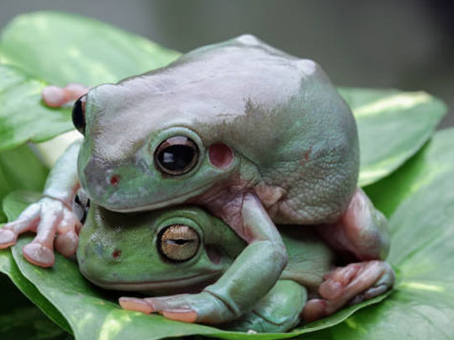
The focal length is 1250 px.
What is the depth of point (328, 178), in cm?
27.5
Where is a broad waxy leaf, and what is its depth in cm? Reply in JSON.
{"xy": [110, 318], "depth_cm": 24.2}
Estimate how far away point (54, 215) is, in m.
0.275
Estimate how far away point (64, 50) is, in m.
0.379
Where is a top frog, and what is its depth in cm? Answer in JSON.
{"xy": [222, 167], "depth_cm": 26.1}
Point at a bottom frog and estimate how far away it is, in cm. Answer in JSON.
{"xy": [209, 259], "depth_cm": 27.0}
